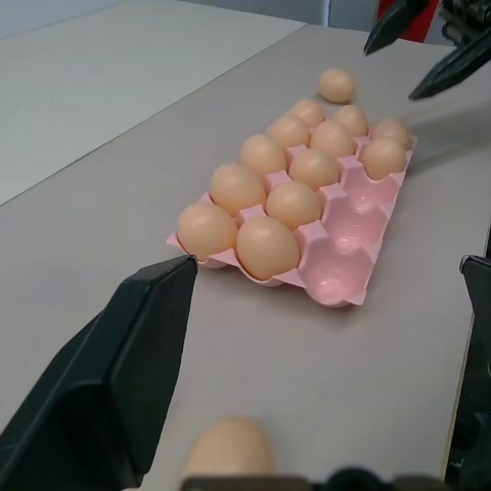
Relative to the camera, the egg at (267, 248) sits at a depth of 246 mm.
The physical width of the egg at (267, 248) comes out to 36 mm.
